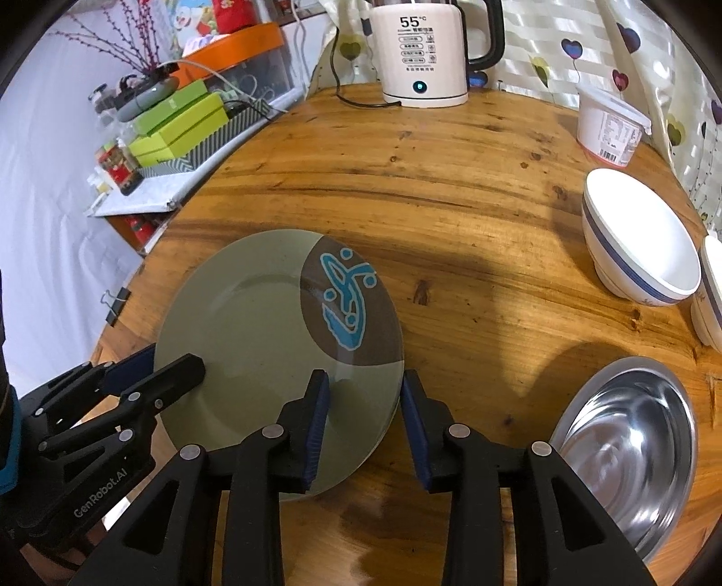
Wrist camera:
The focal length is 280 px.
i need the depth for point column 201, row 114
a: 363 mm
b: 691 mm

a

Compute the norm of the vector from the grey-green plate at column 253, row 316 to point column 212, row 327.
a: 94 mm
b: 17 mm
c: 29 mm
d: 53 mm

c

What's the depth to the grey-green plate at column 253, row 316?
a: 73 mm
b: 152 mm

b

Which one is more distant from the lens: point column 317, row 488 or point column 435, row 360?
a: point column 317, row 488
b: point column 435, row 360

b

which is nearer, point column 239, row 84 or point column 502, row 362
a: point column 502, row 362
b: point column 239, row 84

a

